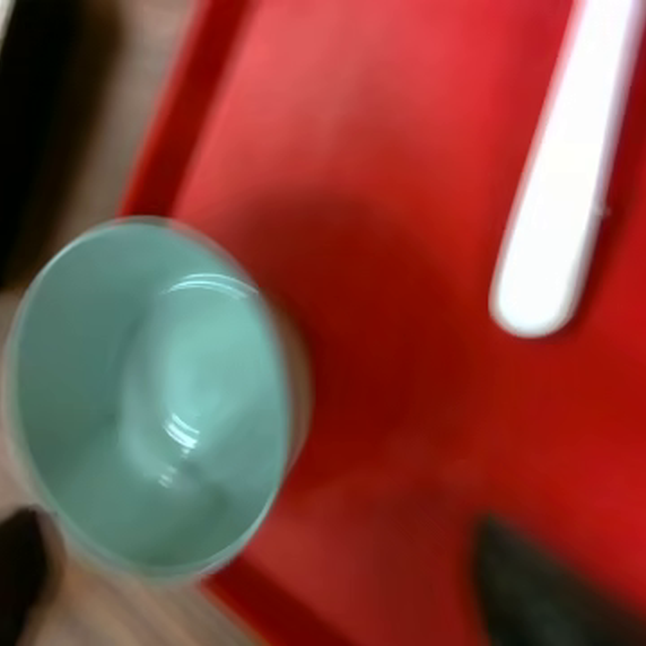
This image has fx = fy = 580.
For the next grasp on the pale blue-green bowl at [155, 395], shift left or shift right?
left
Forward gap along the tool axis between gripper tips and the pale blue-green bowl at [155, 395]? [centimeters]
about 12.4 centimeters
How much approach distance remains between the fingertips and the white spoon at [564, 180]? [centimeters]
about 8.6 centimeters
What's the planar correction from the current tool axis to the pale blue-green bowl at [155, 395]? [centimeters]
left: 3.9 centimeters / down: 5.0 centimeters
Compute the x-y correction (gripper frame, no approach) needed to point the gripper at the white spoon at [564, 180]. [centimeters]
right: 8.3 centimeters / up: 4.1 centimeters
